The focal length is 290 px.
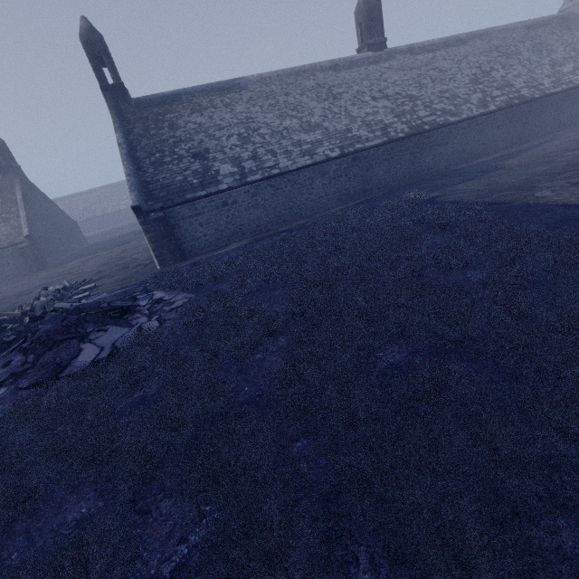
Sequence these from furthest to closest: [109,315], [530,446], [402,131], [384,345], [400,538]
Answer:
[402,131]
[109,315]
[384,345]
[530,446]
[400,538]

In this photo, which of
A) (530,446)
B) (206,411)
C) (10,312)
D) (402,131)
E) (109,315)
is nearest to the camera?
(530,446)

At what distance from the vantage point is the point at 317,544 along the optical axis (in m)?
2.50

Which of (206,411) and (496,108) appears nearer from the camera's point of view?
(206,411)

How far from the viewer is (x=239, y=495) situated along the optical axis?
9.86ft

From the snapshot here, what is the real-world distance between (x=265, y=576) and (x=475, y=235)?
8404 millimetres

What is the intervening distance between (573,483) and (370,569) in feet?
6.78

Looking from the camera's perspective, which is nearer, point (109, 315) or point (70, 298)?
point (109, 315)

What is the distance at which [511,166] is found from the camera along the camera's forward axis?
16.0 m

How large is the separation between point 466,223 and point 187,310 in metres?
8.24

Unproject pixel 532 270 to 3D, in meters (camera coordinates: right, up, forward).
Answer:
(4.78, 0.38, 5.69)

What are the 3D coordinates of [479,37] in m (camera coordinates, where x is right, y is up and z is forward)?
(16.13, 21.34, 24.52)

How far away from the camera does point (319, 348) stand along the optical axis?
16.3 feet

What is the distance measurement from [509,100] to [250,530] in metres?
28.3

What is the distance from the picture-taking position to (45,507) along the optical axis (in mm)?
3945

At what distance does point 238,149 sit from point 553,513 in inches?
707

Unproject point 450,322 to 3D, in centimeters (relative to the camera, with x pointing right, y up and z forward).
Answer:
(257, -53, 462)

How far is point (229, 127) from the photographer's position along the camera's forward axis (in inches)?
682

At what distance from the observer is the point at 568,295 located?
4590 millimetres

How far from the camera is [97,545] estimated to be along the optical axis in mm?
3008

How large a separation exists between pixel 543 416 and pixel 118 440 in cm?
547

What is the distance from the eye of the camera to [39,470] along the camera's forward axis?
4273 millimetres

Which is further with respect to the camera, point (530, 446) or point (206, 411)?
point (206, 411)
